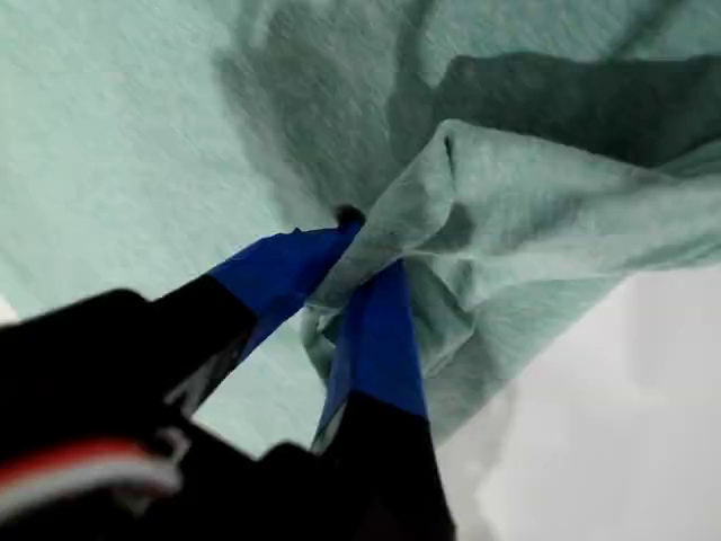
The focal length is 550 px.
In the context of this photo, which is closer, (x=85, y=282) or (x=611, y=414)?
(x=611, y=414)

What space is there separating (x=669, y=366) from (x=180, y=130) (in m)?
0.182

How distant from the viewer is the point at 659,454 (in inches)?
7.50

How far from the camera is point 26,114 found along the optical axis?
0.758 feet

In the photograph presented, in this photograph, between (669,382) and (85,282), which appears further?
(85,282)

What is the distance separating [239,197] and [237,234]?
0.016m

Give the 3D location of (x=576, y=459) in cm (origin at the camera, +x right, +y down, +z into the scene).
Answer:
(8.2, 7.0, 20.7)

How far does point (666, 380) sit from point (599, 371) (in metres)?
0.019

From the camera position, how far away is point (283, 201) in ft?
0.658

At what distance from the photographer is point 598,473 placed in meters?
0.207

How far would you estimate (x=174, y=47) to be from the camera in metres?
0.188

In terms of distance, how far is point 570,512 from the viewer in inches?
8.93

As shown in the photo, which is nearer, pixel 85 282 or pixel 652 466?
pixel 652 466

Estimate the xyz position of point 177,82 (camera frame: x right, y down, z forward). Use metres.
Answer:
(-0.062, -0.066, 0.194)

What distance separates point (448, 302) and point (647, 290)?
0.056 metres

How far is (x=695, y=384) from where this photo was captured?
170mm

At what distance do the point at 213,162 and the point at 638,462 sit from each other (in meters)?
0.187

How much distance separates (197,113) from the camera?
7.78 inches

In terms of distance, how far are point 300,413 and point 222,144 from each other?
11.5 cm

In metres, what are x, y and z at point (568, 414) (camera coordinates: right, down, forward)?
(0.074, 0.050, 0.194)

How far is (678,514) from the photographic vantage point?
0.674 feet
